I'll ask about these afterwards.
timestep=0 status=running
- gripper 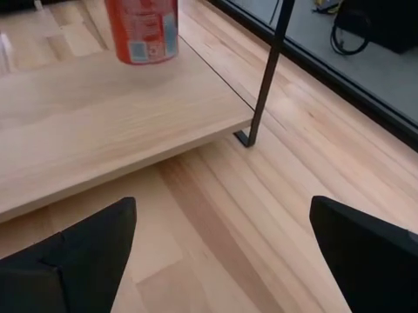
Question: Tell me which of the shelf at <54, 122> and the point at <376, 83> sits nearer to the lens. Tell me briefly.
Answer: Closer: the shelf at <54, 122>

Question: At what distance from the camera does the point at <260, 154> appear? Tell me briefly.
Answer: Somewhere near 325mm.

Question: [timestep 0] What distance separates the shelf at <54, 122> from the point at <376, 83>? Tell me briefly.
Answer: ~1991mm

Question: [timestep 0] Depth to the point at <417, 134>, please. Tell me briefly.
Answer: Estimated at 334mm.

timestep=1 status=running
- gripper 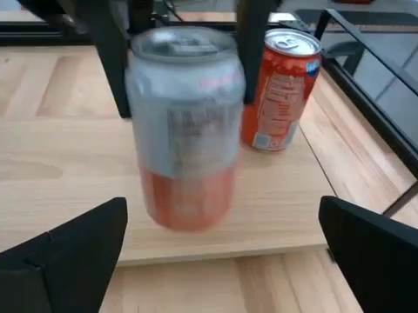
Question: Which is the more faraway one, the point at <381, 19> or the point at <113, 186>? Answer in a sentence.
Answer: The point at <381, 19> is further.

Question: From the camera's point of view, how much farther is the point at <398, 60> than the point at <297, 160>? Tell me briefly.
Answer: Just about 2102mm.

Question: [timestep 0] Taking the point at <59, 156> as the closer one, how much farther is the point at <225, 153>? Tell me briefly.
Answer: Looks like 66mm.

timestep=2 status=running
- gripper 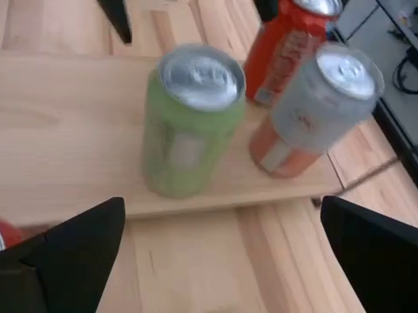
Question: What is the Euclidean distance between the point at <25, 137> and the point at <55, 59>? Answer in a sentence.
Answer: It's about 105mm.

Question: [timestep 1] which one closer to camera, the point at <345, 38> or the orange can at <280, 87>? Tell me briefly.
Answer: Should be the orange can at <280, 87>.

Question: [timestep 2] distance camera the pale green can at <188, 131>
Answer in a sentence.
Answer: Its depth is about 183mm.

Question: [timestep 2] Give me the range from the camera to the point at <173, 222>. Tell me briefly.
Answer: About 293mm.

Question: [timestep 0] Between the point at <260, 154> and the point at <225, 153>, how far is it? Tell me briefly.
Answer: ~40mm

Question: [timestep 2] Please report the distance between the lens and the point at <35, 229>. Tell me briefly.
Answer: Roughly 229mm from the viewpoint.

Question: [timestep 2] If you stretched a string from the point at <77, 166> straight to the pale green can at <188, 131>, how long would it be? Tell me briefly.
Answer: Approximately 133mm.

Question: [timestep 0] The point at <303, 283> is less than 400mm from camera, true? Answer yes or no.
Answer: yes

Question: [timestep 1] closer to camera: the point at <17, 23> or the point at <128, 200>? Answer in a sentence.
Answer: I'd say the point at <128, 200>.

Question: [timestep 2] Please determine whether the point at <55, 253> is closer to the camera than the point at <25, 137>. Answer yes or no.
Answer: yes

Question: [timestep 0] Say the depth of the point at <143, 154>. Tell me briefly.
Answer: Roughly 263mm from the viewpoint.

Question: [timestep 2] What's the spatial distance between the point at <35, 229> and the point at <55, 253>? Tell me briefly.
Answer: About 202mm apart.

